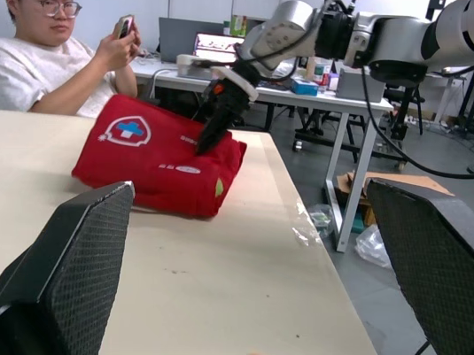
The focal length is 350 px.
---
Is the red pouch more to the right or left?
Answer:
Left.
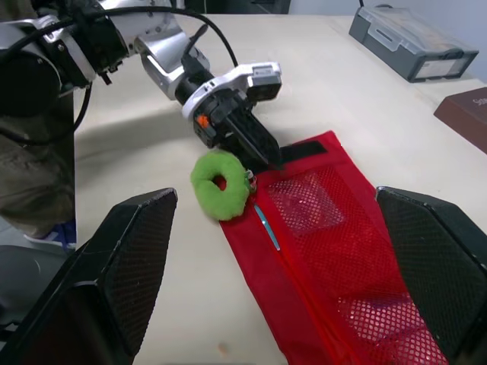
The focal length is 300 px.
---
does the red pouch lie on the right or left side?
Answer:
Right.
